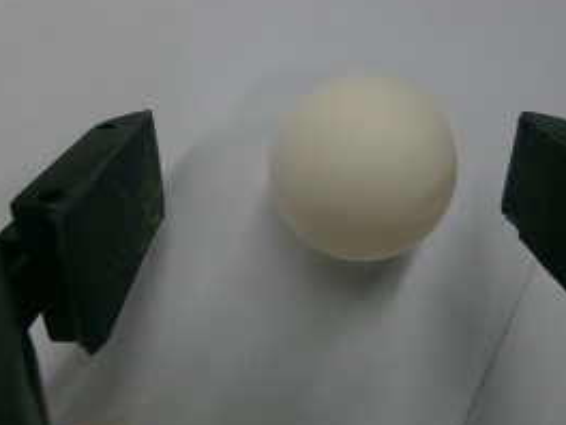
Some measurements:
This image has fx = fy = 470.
1. Jaw opening for the cream ping-pong ball? In cm, please.
3.7
2. Tell me the distance between the camera and the cream ping-pong ball. In cm, please.
8.3
